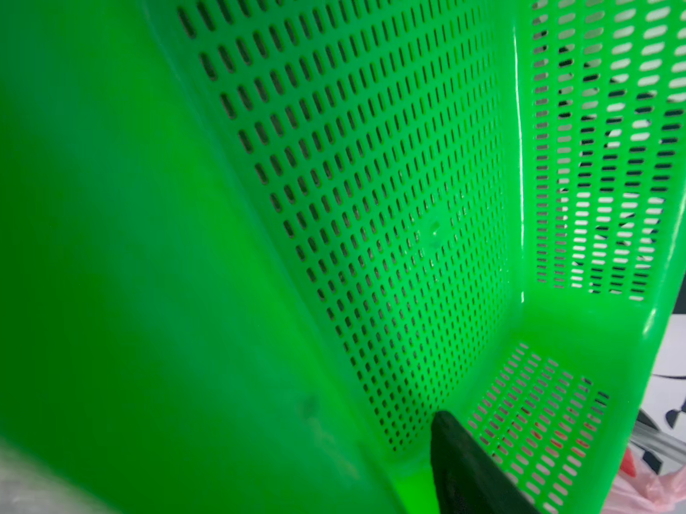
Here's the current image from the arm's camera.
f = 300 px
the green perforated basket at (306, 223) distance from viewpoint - 13.1 centimeters
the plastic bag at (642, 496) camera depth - 30.5 centimeters
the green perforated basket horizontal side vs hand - Left
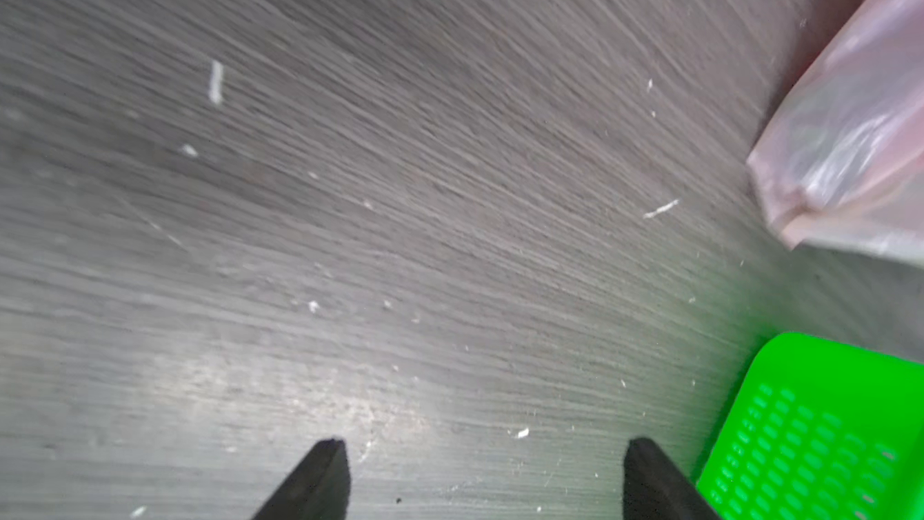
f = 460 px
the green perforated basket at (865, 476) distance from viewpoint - 21.6 centimeters
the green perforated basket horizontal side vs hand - Right
